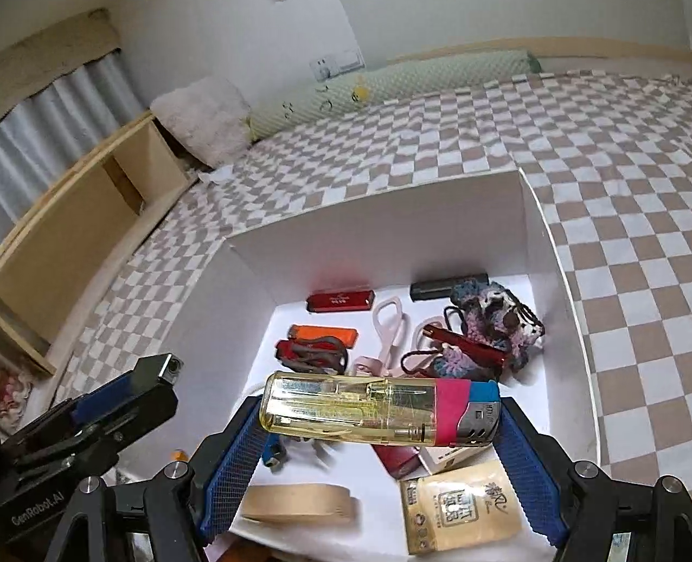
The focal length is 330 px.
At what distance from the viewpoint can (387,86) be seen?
83.9 cm

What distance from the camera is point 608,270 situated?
254 mm

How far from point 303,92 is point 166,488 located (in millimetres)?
1103

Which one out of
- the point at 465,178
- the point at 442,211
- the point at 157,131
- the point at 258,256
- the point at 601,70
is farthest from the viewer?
the point at 157,131

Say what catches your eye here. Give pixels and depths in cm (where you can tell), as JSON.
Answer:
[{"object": "crocheted pouch", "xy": [492, 320], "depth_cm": 24.6}, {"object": "dark lighter", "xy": [447, 287]}, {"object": "beige packet", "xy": [454, 504], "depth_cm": 16.1}, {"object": "clear yellow lighter", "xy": [378, 412]}]

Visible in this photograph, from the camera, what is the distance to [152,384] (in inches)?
5.64

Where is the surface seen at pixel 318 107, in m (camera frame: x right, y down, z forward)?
(-0.094, -0.529, 0.921)

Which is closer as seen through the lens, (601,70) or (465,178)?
(465,178)

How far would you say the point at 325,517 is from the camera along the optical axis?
0.592 ft

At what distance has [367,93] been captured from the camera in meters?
0.865

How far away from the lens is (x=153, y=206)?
0.995m

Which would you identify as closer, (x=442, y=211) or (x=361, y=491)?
(x=361, y=491)

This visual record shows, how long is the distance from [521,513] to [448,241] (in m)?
0.230

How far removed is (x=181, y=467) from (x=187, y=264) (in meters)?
0.606

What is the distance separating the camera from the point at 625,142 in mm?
368

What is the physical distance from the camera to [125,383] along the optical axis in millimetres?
171

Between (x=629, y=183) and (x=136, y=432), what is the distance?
1.785 ft

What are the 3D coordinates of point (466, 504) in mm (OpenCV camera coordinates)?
(69, 133, 158)
